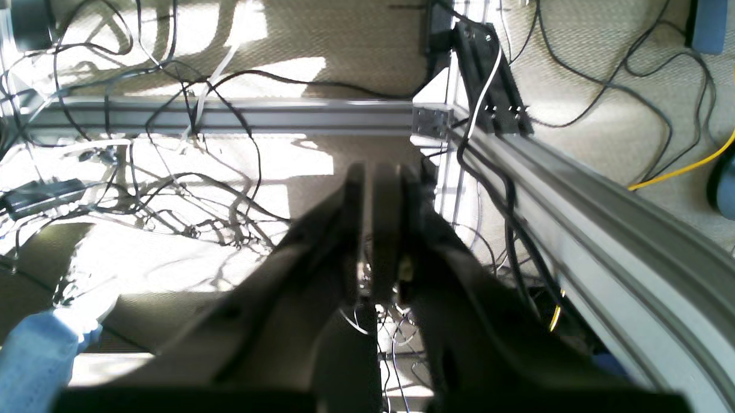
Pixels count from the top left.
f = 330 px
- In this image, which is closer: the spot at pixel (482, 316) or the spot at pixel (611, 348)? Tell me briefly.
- the spot at pixel (482, 316)
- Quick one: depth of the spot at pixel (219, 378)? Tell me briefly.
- 4.9 centimetres, roughly.
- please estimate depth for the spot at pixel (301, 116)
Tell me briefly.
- I'd estimate 58.3 centimetres.
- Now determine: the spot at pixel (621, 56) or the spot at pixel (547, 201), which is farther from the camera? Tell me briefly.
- The spot at pixel (621, 56) is deeper.
